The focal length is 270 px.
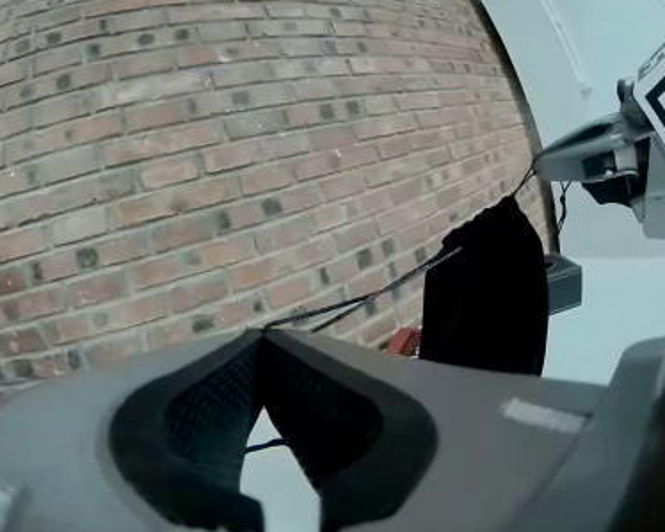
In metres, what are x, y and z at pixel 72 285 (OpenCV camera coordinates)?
(-0.437, 0.062, 0.334)

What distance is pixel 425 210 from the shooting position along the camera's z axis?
2.431 feet

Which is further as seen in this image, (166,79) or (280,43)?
(280,43)

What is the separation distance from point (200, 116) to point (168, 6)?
0.289 metres

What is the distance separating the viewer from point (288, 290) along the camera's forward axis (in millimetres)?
552

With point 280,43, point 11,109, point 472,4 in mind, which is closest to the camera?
point 11,109

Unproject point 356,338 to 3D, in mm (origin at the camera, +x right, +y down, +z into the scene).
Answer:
(58, 170, 656)

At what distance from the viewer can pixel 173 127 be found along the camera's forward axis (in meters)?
0.385

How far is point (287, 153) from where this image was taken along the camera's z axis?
1.681ft

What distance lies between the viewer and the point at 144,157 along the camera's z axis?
1.209ft

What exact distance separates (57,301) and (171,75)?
1.595 feet

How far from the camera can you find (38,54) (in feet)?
0.667

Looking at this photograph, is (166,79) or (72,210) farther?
(166,79)

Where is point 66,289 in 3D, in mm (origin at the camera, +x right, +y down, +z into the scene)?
(-447, 70, 330)

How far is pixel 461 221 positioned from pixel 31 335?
1099mm

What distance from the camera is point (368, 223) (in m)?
0.640

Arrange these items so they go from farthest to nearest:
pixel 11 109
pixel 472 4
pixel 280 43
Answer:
pixel 472 4, pixel 280 43, pixel 11 109

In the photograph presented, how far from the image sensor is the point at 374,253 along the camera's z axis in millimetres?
656

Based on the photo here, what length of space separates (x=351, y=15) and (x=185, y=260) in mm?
782

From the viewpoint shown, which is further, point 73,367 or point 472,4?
point 472,4

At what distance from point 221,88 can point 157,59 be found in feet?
0.481

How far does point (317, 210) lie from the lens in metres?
0.564

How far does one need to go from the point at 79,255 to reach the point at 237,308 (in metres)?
0.309
